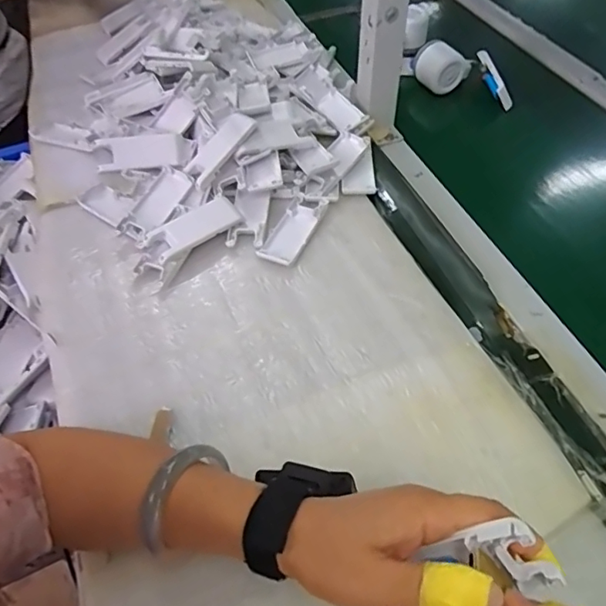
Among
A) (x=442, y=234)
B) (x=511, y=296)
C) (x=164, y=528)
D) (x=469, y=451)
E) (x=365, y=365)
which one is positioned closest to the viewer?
(x=164, y=528)

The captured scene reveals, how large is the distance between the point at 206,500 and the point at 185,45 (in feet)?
2.103

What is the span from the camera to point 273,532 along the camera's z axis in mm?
277

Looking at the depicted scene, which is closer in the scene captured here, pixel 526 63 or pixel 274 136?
pixel 274 136

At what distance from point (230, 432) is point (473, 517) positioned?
0.208 m

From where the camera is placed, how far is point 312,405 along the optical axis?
0.421 metres

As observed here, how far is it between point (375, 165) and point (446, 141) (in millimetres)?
214

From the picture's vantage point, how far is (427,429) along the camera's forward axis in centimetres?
40.9

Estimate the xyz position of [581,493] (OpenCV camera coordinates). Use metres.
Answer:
(0.205, 0.140, 0.377)

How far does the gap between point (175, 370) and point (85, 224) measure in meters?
0.228

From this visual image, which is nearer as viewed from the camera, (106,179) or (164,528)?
(164,528)

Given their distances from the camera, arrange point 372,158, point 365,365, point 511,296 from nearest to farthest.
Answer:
point 365,365 → point 511,296 → point 372,158

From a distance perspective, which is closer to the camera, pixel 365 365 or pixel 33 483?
pixel 33 483

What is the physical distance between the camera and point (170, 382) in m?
0.438

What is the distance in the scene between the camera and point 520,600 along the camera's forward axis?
0.781 feet

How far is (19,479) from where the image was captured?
31.7cm

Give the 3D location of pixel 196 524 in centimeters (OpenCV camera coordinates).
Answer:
(-6.4, 13.2, 30.6)

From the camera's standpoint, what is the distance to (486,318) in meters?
0.483

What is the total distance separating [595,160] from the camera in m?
0.714

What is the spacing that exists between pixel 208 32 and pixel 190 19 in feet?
0.165

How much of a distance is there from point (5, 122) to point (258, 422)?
0.791m

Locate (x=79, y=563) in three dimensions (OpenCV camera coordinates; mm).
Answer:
(-155, 180, 356)

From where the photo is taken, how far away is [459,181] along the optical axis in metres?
0.781
